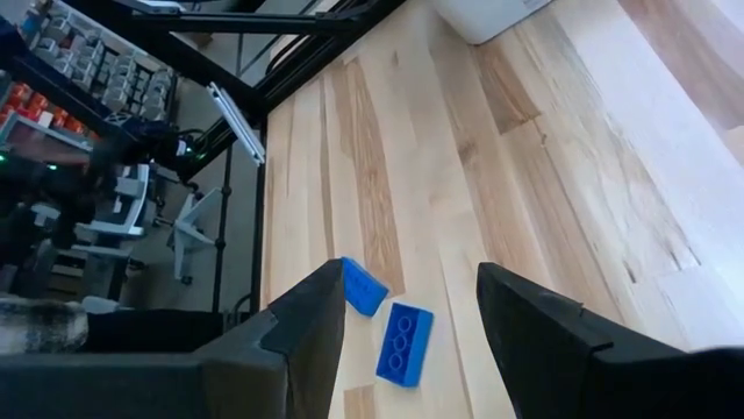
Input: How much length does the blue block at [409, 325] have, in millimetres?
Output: Around 65 mm.
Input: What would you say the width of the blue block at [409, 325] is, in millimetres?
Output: Around 37 mm.
